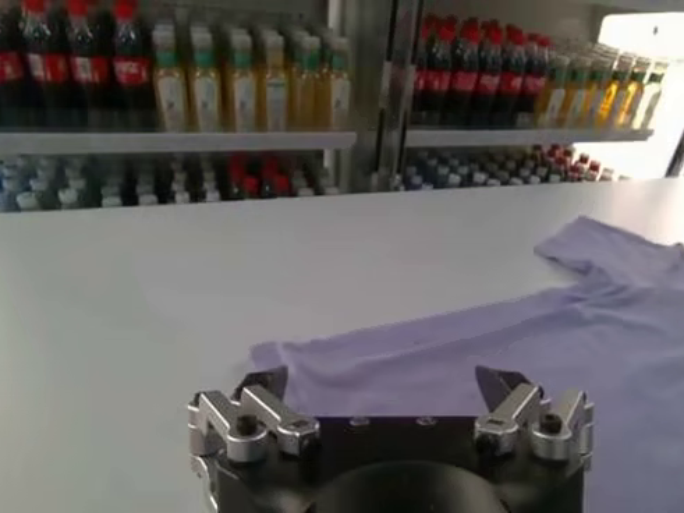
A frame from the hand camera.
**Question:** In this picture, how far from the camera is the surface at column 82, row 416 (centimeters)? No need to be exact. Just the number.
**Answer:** 28

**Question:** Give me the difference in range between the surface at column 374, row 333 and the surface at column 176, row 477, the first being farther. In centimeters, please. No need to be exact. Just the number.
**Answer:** 11

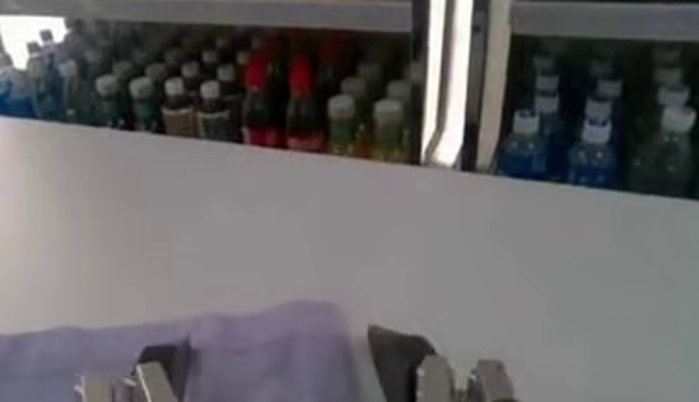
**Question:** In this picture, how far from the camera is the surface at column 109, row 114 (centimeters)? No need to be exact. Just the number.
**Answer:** 105

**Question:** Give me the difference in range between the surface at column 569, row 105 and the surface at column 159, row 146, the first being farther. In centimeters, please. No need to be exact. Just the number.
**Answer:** 54

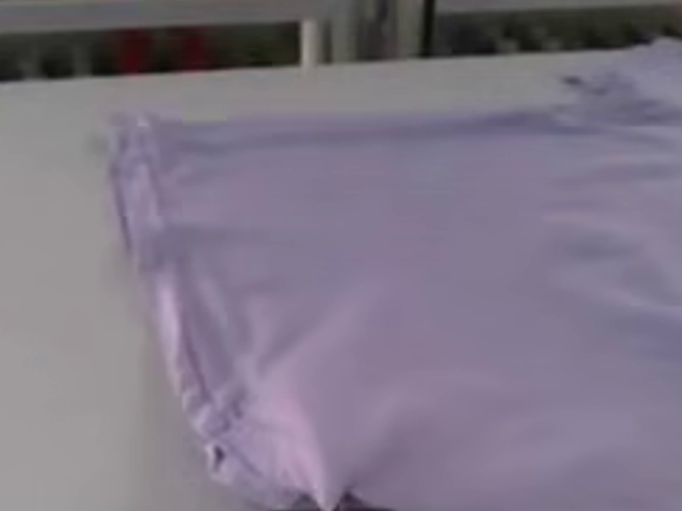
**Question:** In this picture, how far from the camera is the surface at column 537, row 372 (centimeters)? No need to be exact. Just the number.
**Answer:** 38

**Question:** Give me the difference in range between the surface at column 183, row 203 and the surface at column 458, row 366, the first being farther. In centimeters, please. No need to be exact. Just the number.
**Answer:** 11

